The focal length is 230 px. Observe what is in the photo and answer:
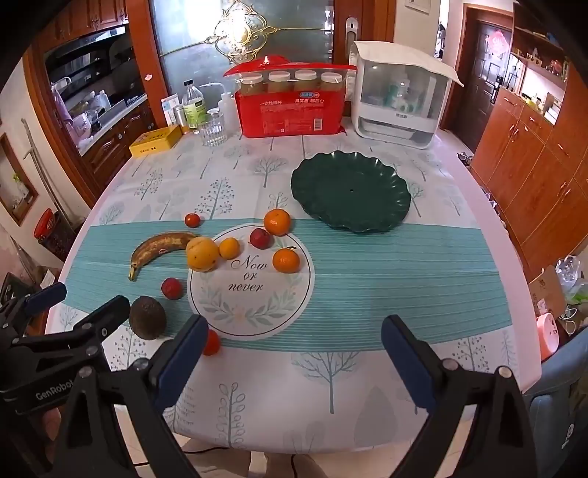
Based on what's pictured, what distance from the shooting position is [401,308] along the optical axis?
305 mm

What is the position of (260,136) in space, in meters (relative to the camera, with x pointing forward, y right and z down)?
(0.579, -0.098, -0.335)

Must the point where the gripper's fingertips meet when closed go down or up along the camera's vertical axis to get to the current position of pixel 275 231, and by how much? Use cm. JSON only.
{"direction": "up", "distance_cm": 7.1}

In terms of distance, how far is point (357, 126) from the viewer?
55.2 centimetres

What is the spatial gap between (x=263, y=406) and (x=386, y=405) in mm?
162

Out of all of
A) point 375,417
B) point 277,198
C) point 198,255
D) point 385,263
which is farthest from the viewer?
point 277,198

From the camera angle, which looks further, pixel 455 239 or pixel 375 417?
pixel 455 239

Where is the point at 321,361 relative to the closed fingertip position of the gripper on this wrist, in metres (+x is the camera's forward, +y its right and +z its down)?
(0.141, 0.033, 0.106)

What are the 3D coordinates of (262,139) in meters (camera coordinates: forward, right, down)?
(0.581, -0.094, -0.325)

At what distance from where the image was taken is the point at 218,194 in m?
0.45

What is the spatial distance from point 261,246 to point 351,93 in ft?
1.82

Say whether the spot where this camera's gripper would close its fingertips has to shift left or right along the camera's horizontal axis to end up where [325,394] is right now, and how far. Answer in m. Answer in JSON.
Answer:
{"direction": "right", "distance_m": 0.038}

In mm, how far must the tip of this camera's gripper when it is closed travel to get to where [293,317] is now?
185

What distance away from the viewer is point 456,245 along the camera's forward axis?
0.36 metres

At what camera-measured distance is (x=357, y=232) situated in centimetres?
38.5

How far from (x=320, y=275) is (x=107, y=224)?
1.765 ft

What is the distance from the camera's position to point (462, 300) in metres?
0.30

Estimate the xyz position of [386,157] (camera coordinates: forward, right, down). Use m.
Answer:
(0.524, 0.243, -0.255)

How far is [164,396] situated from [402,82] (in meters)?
0.71

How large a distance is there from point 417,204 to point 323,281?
27.9 cm

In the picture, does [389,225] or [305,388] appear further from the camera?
[389,225]

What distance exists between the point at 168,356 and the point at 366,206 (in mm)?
405

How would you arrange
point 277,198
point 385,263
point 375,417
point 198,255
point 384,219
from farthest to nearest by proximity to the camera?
point 277,198
point 384,219
point 385,263
point 198,255
point 375,417

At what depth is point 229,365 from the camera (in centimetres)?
26.7

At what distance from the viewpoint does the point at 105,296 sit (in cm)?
31.8

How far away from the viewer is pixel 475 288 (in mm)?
311

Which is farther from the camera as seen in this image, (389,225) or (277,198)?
(277,198)
